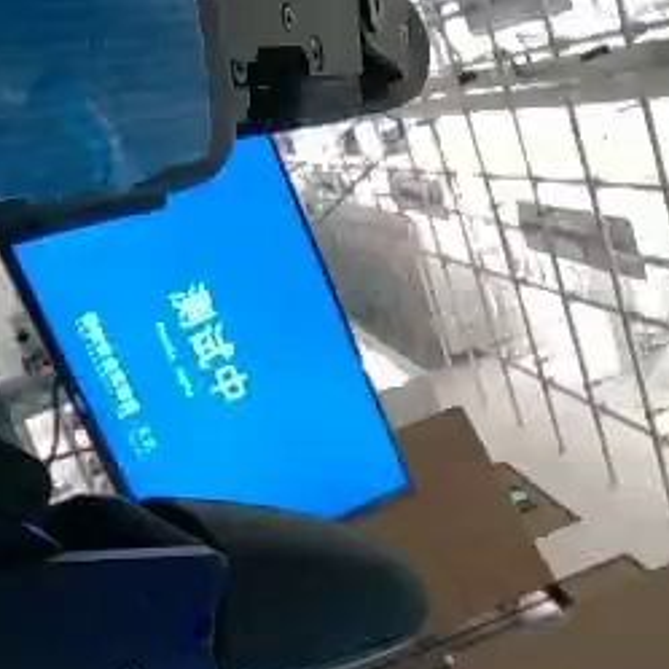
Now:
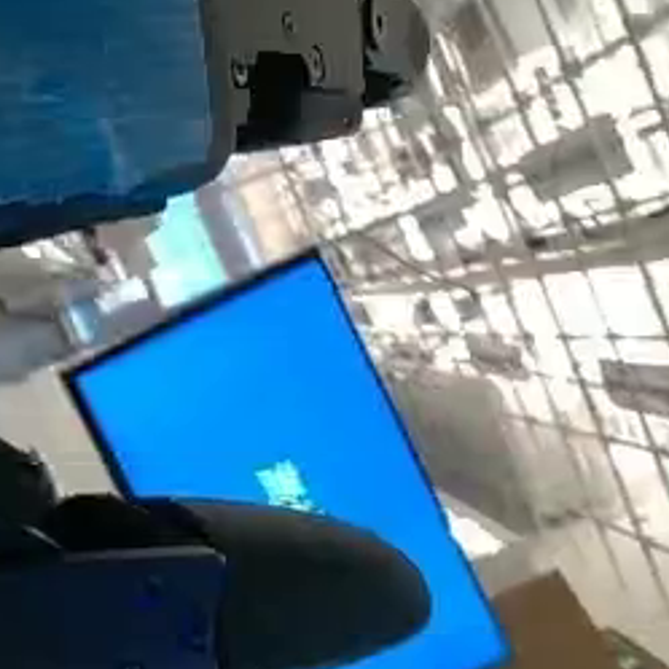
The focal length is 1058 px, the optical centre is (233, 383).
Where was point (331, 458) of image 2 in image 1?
[250, 291]
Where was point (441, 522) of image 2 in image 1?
[355, 357]
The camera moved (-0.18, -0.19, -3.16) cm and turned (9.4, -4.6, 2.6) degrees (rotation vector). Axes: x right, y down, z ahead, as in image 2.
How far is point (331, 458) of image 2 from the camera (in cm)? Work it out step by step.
Match in image 1: (250, 291)
Lens distortion: small
Corrected for the turn = (250, 291) rotated by (-9.4, 4.6, -2.6) degrees = (335, 462)
Parallax in x = 335 - 331 = 4 px, too small to triangulate
Depth by eye ≈ 133.0 cm
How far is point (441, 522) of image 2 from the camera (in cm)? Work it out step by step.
Match in image 1: (355, 357)
Lens distortion: small
Corrected for the turn = (355, 357) rotated by (-9.4, 4.6, -2.6) degrees = (446, 525)
Parallax in x = 446 - 441 = 5 px, too small to triangulate
Depth by eye ≈ 133.8 cm
